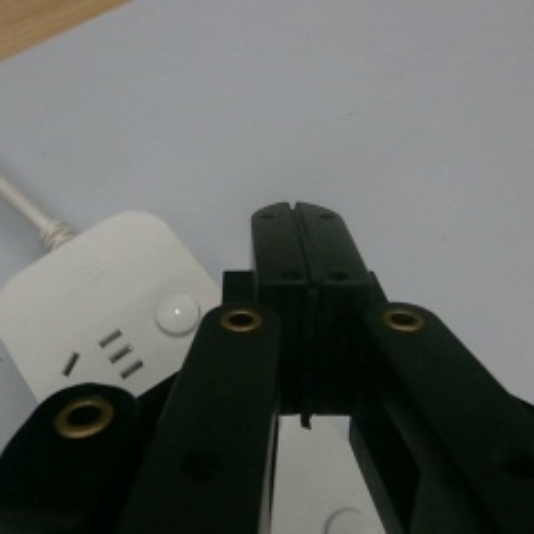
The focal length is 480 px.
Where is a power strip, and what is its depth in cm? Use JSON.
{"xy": [99, 310], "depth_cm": 16.1}
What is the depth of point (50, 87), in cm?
24.9
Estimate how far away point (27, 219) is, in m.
0.19
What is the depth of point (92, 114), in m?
0.24
